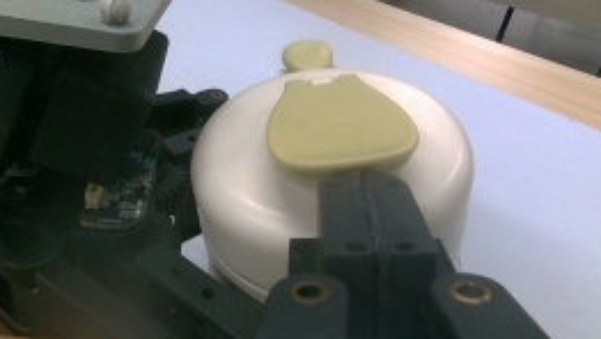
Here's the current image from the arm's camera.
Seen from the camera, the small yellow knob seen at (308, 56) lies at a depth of 0.175 meters.
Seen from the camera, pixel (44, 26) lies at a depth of 0.090 meters.
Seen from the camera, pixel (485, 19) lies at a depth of 1.888 meters.
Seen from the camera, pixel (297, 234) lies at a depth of 0.096 meters.
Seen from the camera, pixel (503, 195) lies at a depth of 0.274 meters.
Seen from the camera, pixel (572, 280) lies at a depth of 0.231 meters.
